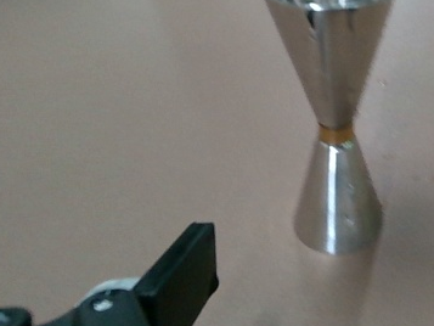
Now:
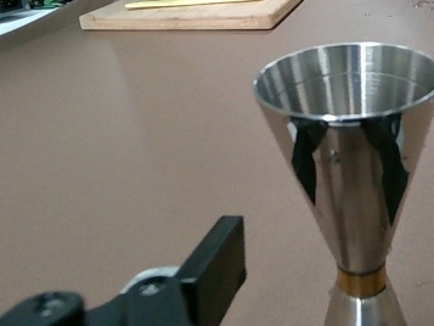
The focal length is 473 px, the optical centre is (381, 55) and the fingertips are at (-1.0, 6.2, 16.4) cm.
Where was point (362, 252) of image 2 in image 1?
[334, 111]
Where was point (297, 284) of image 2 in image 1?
[291, 150]
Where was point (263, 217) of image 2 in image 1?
[268, 105]
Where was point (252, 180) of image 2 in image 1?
[260, 77]
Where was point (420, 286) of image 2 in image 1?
[388, 158]
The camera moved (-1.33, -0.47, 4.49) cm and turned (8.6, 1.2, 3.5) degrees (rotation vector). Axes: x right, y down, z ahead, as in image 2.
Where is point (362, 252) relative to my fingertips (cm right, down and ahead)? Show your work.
Match in image 1: (334, 111)
Lens distortion: small
With the camera's turn undone = (334, 111) rotated by (-8.6, -1.2, -3.5) degrees = (328, 188)
Parallax in y = 188 - 252 = -64 px
Pixels from centre = 188 - 55 = 133 px
Depth = (focal length * move down - pixels from centre * move ahead) / parallax = (473 * (-0.47) - 133 * 4.49) / (-64) = (-222.31 - 597.17) / (-64) = -819.48 / (-64) = 12.8 cm
Right of the camera = (x - centre x) * depth / focal length = (362 - 381) * 12.8 / 473 = -0.5 cm
Down from the camera = (y - centre y) * depth / focal length = (252 - 55) * 12.8 / 473 = 5.3 cm
From the fingertips = (right, down, depth) - fingertips = (-0.5, 5.3, 12.8) - (-1.0, 6.2, 16.4) = (0.5, -0.9, -3.6) cm
If I closed now, would that point be between the fingertips? maybe
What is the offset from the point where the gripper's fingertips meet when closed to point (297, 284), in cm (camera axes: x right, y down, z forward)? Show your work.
Match in image 1: (291, 150)
Lens distortion: small
With the camera's turn undone = (291, 150) rotated by (-8.6, -1.2, -3.5) degrees = (285, 233)
Parallax in y = 233 - 284 = -51 px
Pixels from centre = 233 - 55 = 178 px
Depth = (focal length * move down - pixels from centre * move ahead) / parallax = (473 * (-0.47) - 178 * 4.49) / (-51) = (-222.31 - 799.22) / (-51) = -1021.53 / (-51) = 20.0 cm
Right of the camera = (x - centre x) * depth / focal length = (297 - 381) * 20.0 / 473 = -3.6 cm
Down from the camera = (y - centre y) * depth / focal length = (284 - 55) * 20.0 / 473 = 9.7 cm
From the fingertips = (right, down, depth) - fingertips = (-3.6, 9.7, 20.0) - (-1.0, 6.2, 16.4) = (-2.6, 3.5, 3.6) cm
If I closed now, would that point be between the fingertips? no
